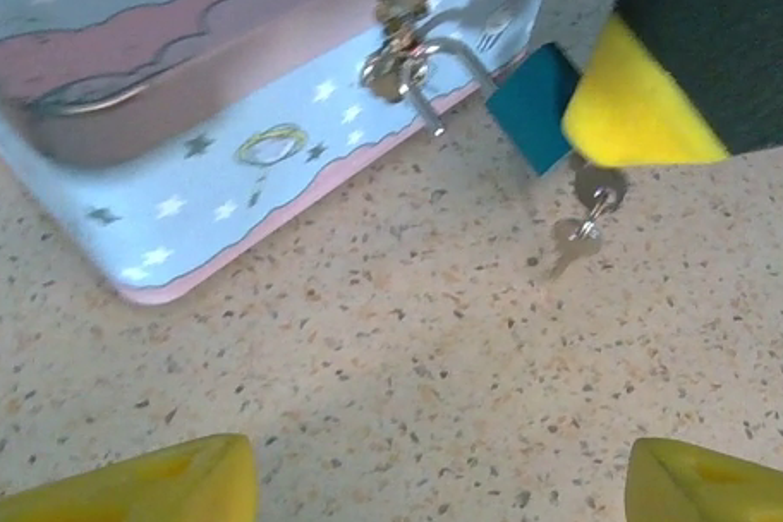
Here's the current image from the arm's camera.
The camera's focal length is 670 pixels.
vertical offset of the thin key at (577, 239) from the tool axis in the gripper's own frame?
down 2.8cm
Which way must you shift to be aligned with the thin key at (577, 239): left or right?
right
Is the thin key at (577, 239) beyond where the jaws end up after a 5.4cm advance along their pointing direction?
yes
